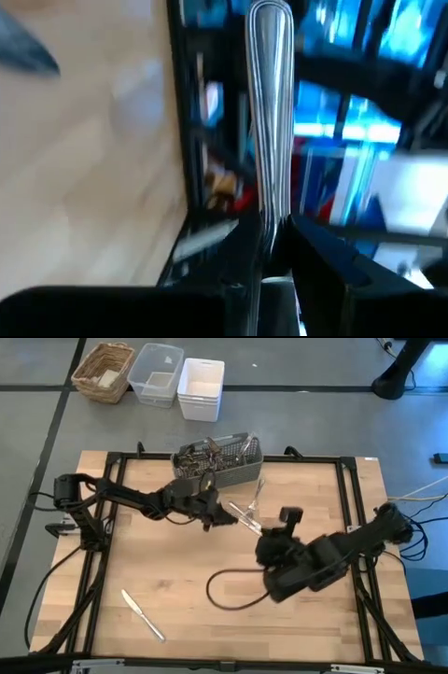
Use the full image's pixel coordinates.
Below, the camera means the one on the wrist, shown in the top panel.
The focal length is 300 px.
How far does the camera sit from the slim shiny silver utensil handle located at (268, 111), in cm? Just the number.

9.8

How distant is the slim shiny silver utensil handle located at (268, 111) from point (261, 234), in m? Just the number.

0.040

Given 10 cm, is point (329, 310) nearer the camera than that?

yes

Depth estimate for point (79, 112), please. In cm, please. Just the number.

27.0

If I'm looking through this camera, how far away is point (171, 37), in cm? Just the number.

44.7

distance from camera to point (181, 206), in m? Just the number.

0.579

